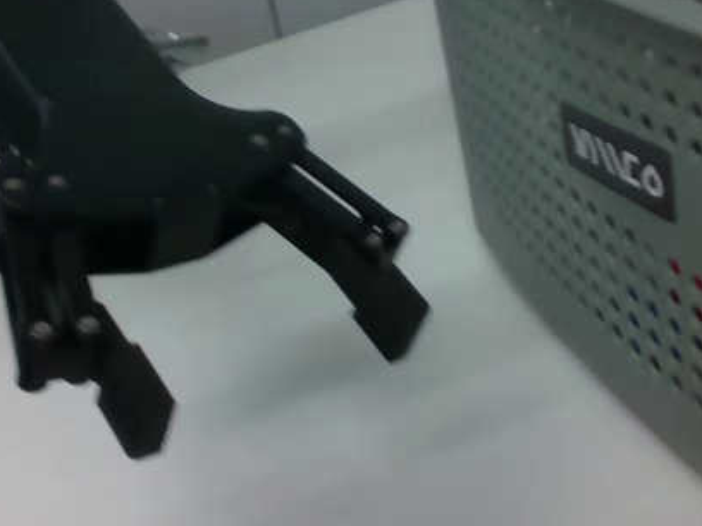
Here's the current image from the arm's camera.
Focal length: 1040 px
How far does the camera sit from the surface at (367,473)? Use cm. Use a full sentence.

From the lens, the surface at (367,473) is about 36.2 cm away.

hey which is further back, the surface at (319,525) or the surface at (160,126)
Use a full sentence.

Between the surface at (319,525) and the surface at (160,126), the object deeper in the scene is the surface at (319,525).

How far back from the surface at (623,11) is the surface at (66,61) along the optical axis? Use cm. Use a full sentence.

The difference in camera distance, the surface at (66,61) minus the surface at (623,11), is 3.9 cm.

Figure out whether the surface at (644,306) or the surface at (26,456) is nearer the camera. Use a full sentence.

Of the surface at (644,306) and the surface at (26,456), the one nearer the lens is the surface at (644,306).

Find the real distance, not the image one, between the surface at (644,306) and the surface at (26,456). Use cm. Use a full sentence.

The segment joining the surface at (644,306) and the surface at (26,456) has a length of 23.8 cm.

What's the 3D distance the surface at (66,61) to the surface at (367,473)? Use cm. Use a full sentence.

The direct distance between the surface at (66,61) and the surface at (367,473) works out to 17.1 cm.

